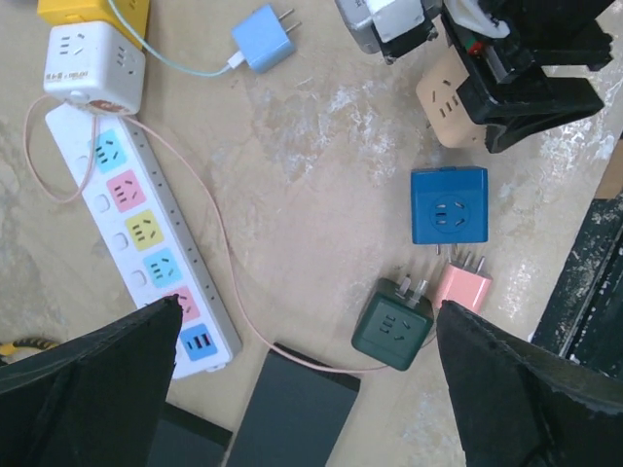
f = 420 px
In a horizontally flipped copy of this photo, is the pink plug seen at (463, 287) to the right or left of the white power strip? -> Left
Which way should I push the white power strip to get it closer to the dark green cube seen at (392, 326): right or left, from the camera's view? -> Right
If one arm comes in from the left edge of the photo and another from the right, which arm is farther from the pink plug seen at (463, 287), left or right? -> Left
A crop window starts centred on the image; to bring it closer to the blue cube plug seen at (449, 204), should it slide right or left? -> Right
